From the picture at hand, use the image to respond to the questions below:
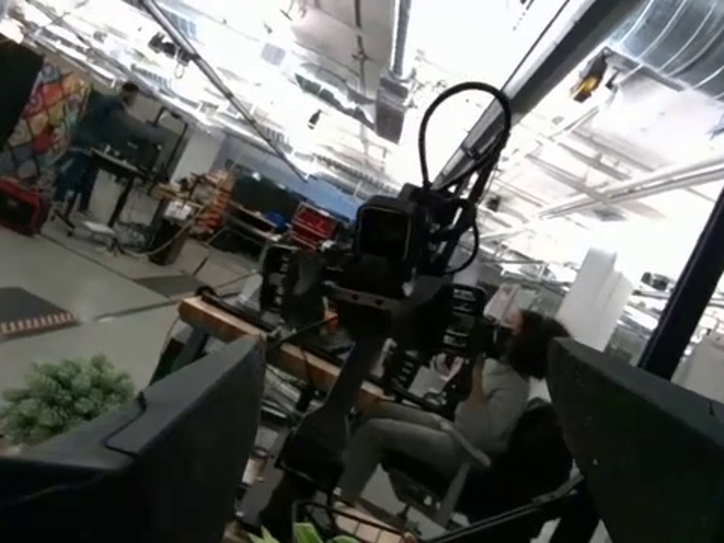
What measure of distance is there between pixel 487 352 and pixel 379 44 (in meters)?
4.338

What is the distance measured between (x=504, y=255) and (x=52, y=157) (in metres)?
4.654

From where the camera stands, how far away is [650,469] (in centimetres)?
7.2

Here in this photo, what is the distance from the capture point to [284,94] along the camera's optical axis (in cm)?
536.5

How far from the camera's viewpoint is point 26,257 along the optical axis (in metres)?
4.122

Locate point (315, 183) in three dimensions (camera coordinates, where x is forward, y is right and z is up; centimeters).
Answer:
(547.5, -51.1, 98.6)

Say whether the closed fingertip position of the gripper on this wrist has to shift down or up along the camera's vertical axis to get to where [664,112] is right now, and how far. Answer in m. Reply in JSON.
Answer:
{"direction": "up", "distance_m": 1.045}

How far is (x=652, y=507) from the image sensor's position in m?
0.072

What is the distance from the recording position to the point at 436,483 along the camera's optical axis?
172.9 centimetres

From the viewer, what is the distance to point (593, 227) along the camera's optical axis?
4820 mm

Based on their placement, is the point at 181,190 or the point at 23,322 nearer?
the point at 23,322

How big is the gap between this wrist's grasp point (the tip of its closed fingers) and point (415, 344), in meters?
0.288

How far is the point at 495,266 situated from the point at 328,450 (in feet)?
15.360

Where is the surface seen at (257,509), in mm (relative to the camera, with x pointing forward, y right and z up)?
(660, -142, -322)

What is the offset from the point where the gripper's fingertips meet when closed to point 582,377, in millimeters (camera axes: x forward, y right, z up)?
(-19, 29, 0)

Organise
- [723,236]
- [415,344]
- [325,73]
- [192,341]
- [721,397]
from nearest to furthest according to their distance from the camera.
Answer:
[415,344], [723,236], [192,341], [721,397], [325,73]

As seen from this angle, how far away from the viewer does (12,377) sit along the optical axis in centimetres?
238.2

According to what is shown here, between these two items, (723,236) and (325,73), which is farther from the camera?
(325,73)

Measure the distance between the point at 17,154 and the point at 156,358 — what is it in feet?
9.309

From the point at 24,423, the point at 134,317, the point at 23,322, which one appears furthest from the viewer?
the point at 134,317

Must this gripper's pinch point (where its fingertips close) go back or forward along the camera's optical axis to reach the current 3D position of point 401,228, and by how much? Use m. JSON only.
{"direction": "forward", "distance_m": 0.300}

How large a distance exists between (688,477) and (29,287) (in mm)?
4270

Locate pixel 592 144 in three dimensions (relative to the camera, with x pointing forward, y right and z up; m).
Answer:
(3.870, 1.850, 1.025)

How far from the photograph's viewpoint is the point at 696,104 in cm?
284.1

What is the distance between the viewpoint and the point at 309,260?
0.420 m

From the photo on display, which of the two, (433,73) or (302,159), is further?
(302,159)

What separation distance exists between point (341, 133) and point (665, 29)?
383.3 cm
